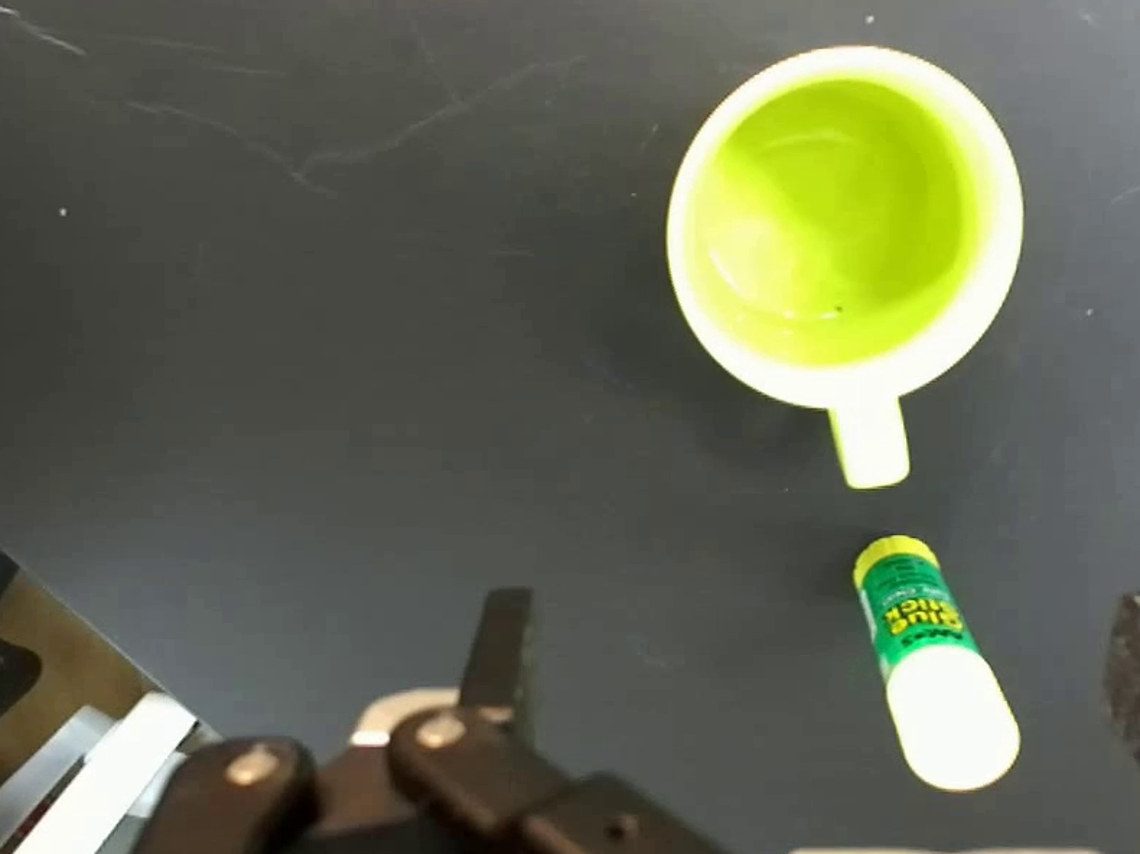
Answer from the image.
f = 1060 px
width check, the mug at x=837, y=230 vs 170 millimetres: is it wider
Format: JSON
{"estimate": false}
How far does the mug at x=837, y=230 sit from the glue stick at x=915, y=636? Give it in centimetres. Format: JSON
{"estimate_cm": 13.3}
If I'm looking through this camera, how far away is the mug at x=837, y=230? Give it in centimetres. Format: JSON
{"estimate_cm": 34.4}
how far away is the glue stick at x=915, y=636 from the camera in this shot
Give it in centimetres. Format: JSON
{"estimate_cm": 31.6}
